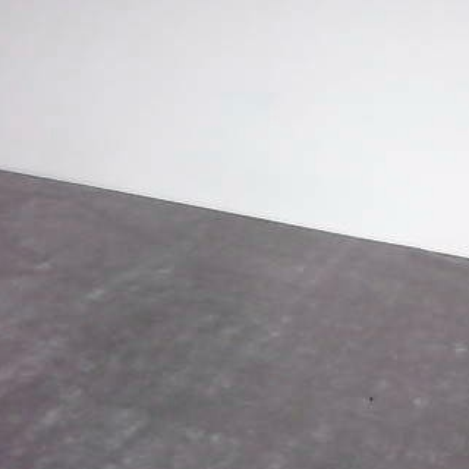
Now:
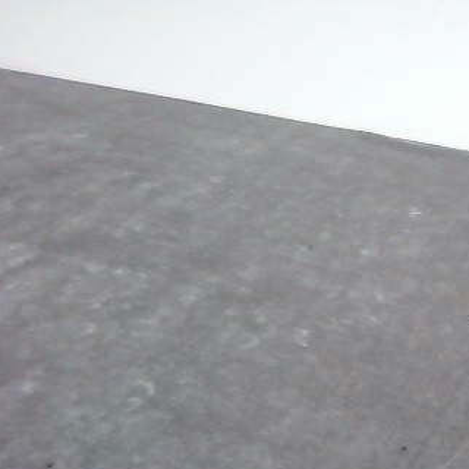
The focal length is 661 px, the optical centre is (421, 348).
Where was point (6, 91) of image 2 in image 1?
[96, 217]
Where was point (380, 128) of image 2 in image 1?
[427, 243]
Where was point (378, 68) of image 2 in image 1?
[426, 194]
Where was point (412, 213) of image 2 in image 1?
[458, 350]
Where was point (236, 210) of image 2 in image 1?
[306, 357]
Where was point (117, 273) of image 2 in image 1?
[214, 441]
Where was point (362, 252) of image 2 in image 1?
[416, 403]
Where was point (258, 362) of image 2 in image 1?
out of view
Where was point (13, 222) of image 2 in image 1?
[123, 383]
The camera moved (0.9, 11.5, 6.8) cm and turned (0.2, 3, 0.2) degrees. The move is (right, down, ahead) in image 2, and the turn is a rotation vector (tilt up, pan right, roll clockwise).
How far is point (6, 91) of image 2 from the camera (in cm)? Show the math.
Same point in image 1: (96, 217)
Lens distortion: small
Corrected for the turn = (96, 217) rotated by (-0.2, -3, -0.2) degrees = (52, 217)
Parallax in y = 217 - 91 = 126 px
Pixels from centre = 217 - 348 = -131 px
Depth = (focal length * move down - pixels from centre * move ahead) / parallax = (661 * 11.5 - (-131) * 6.8) / 126 = (7601.5 - (-890.8)) / 126 = 8492.3 / 126 = 67.4 cm
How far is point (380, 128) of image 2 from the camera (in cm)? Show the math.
Same point in image 1: (427, 243)
Lens distortion: small
Corrected for the turn = (427, 243) rotated by (-0.2, -3, -0.2) degrees = (392, 245)
Parallax in y = 245 - 128 = 117 px
Pixels from centre = 245 - 348 = -103 px
Depth = (focal length * move down - pixels from centre * move ahead) / parallax = (661 * 11.5 - (-103) * 6.8) / 117 = (7601.5 - (-700.4)) / 117 = 8301.9 / 117 = 71.0 cm
